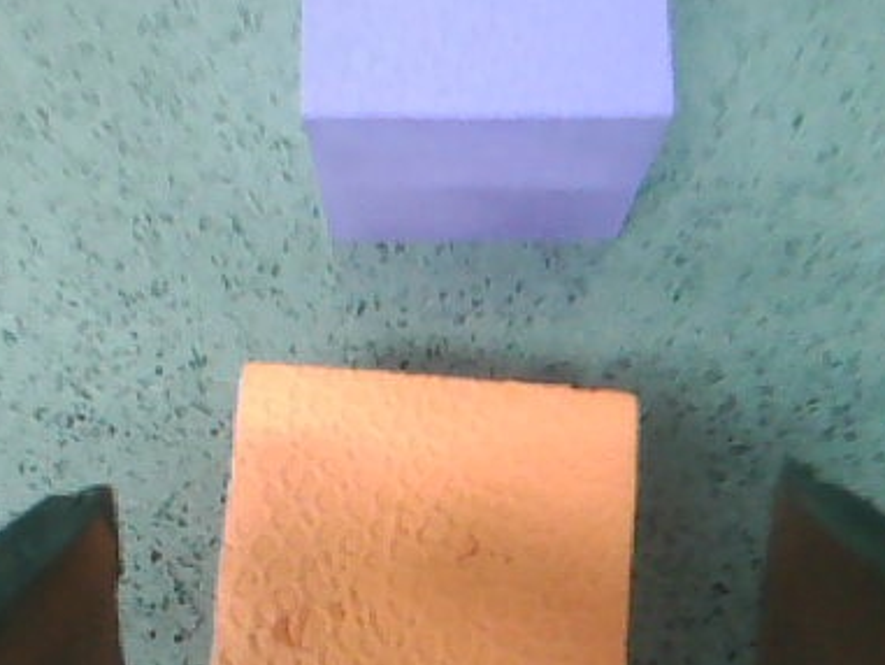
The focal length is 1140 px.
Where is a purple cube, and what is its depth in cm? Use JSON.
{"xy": [481, 10], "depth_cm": 18.8}
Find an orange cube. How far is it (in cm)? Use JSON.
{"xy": [423, 591], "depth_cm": 16.0}
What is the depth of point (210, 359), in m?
0.23
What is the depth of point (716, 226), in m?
0.24
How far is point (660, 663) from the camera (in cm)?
21.7
